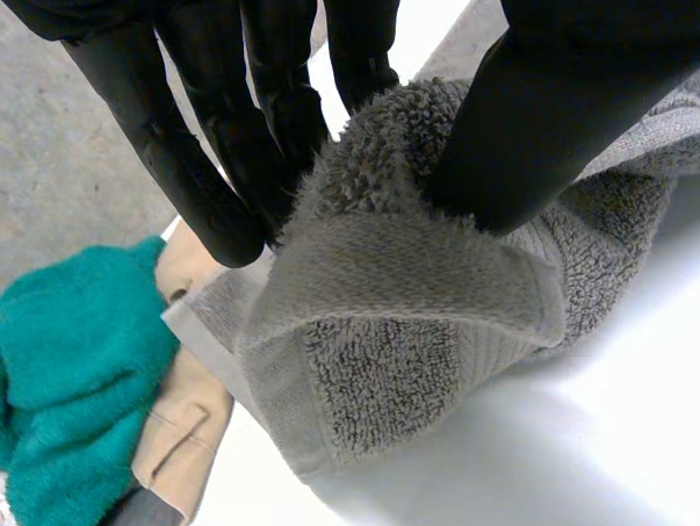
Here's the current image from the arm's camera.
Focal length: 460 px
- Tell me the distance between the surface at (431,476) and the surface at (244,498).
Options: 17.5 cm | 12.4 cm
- 12.4 cm
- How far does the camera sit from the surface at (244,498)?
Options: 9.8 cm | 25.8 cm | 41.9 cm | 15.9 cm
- 25.8 cm
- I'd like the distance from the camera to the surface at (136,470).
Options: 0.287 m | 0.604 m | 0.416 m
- 0.287 m
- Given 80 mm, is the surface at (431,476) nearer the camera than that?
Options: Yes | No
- No
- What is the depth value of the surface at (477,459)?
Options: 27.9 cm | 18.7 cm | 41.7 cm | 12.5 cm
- 18.7 cm
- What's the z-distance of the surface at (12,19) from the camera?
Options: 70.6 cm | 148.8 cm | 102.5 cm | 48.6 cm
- 48.6 cm
